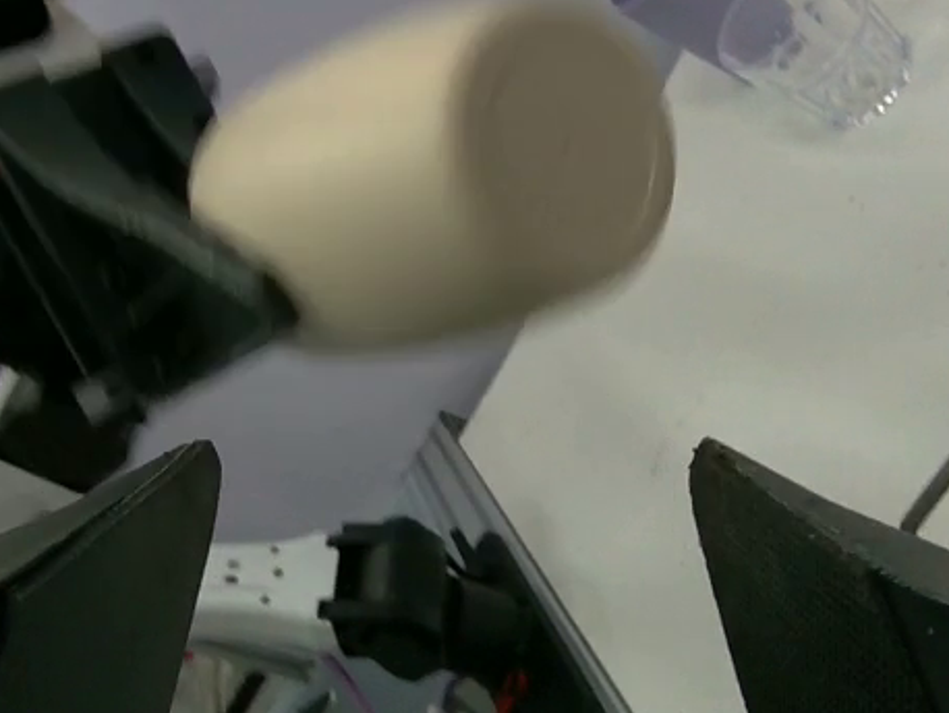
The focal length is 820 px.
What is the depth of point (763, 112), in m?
0.597
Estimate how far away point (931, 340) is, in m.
0.408
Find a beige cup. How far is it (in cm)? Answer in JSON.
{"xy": [456, 170], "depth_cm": 13.1}
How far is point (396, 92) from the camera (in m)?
0.139
